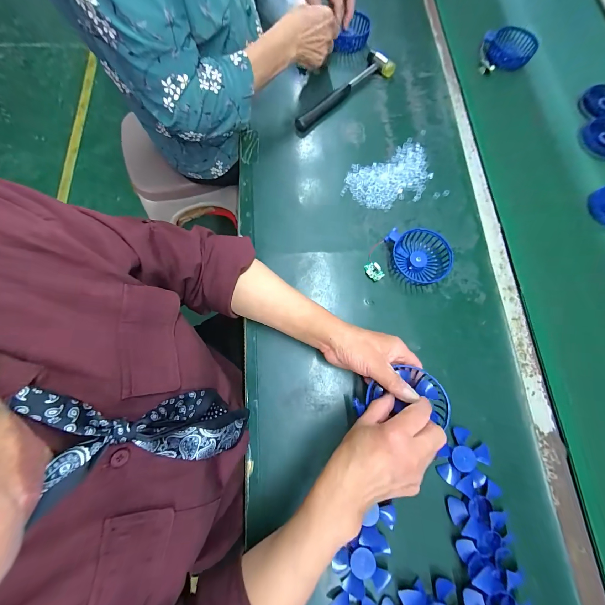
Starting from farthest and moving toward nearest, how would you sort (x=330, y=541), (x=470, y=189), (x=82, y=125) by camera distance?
(x=82, y=125), (x=470, y=189), (x=330, y=541)

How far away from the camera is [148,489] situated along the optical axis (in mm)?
216

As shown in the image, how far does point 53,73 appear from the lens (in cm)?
150.5

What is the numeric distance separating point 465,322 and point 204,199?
740 mm

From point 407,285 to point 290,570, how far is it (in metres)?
0.375

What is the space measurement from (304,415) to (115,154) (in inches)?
66.40

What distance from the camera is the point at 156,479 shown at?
0.224m

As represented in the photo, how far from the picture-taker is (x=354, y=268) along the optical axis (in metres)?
0.434

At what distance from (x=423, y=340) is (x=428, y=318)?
35mm

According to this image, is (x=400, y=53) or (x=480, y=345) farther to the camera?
(x=400, y=53)

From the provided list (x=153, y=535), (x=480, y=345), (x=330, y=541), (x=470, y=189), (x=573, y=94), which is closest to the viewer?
(x=153, y=535)

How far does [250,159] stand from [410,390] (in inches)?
18.27

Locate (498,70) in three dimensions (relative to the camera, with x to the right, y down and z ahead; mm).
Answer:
(415, -490, 562)

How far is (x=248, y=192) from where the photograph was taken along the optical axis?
47.5cm

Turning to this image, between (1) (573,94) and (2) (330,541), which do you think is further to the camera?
(1) (573,94)

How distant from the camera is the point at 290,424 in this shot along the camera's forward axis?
1.236ft

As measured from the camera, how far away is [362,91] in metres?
0.537

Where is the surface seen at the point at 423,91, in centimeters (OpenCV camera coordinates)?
(24.4, -42.5, 53.6)

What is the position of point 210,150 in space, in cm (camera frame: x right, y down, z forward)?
(-20.1, -33.3, 58.3)

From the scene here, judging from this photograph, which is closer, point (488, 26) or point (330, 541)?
point (330, 541)

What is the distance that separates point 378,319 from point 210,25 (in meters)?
0.517

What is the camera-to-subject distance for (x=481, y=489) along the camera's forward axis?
1.135 ft

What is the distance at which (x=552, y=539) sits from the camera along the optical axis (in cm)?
33.3
